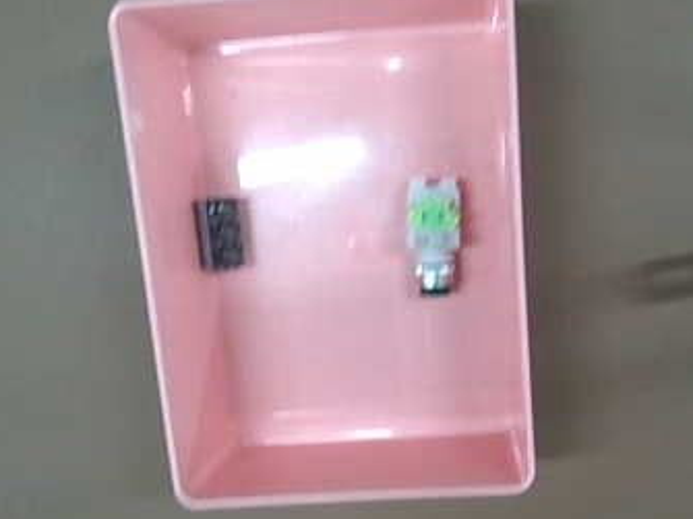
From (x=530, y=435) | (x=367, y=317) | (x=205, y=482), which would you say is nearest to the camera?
(x=530, y=435)

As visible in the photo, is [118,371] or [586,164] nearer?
[586,164]

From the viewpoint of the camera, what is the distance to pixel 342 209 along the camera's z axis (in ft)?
1.999

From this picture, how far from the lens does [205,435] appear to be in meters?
0.586

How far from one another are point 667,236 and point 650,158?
0.059 m

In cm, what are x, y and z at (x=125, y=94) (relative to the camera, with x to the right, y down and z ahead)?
(-13.4, -10.0, 53.3)

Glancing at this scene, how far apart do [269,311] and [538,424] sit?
0.734 feet

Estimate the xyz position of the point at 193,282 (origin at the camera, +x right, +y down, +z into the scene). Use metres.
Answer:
(-0.107, 0.018, 0.596)

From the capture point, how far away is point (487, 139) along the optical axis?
58.7 centimetres

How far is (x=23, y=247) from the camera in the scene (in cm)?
65.1

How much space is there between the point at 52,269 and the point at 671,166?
47.0 centimetres

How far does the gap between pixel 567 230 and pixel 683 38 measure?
6.19 inches

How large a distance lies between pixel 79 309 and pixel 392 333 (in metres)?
0.241

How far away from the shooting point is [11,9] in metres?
0.638

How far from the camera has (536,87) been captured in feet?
1.904

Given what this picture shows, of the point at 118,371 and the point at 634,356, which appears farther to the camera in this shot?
the point at 118,371

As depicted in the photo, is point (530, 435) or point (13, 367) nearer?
point (530, 435)

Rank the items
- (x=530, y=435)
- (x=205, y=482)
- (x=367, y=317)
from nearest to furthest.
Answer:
(x=530, y=435) < (x=205, y=482) < (x=367, y=317)

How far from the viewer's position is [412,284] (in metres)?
0.604

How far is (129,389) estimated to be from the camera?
2.119ft

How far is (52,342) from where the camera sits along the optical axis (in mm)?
653

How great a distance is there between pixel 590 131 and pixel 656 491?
28.0 cm

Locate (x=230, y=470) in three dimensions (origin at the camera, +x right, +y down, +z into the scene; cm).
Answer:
(-8.3, 15.4, 58.6)
